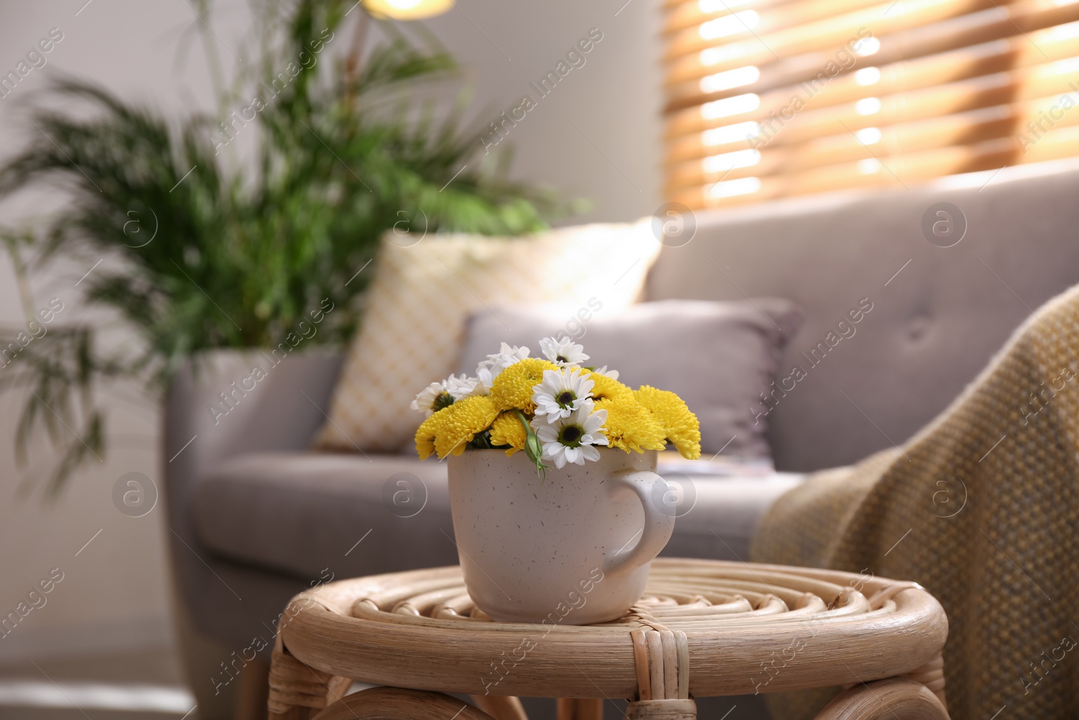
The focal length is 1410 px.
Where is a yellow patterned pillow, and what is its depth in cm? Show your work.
Pixel: (445, 303)
Opposite edges: (315, 442), (645, 219)
Apparent size = sqrt((645 - 315)^2 + (442 - 219)^2) = 398 px
True size ≈ 53.9 cm
Distance from the camera = focal length * true size / apparent size = 1410 * 53.9 / 398 = 191.0 cm
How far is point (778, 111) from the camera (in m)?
2.207
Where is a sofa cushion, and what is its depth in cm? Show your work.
Pixel: (404, 513)
Opposite edges: (192, 513), (762, 513)
Apparent size = 762 - 192 = 570 px
True size ≈ 65.6 cm
Distance from the camera = focal length * true size / apparent size = 1410 * 65.6 / 570 = 162.3 cm
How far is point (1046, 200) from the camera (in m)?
1.517
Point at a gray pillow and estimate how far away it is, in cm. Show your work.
Pixel: (667, 353)
Opposite edges: (469, 318), (774, 372)
Apparent size = sqrt((774 - 469)^2 + (372 - 318)^2) = 310 px
True size ≈ 35.9 cm
Distance from the camera = focal length * true size / apparent size = 1410 * 35.9 / 310 = 163.3 cm
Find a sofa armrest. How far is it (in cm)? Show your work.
Pixel: (233, 428)
Opposite edges: (172, 571), (289, 353)
Apparent size = sqrt((289 - 172)^2 + (571 - 353)^2) = 247 px
True size ≈ 33.8 cm
Distance from the camera = focal length * true size / apparent size = 1410 * 33.8 / 247 = 192.9 cm
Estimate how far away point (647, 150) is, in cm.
250.1
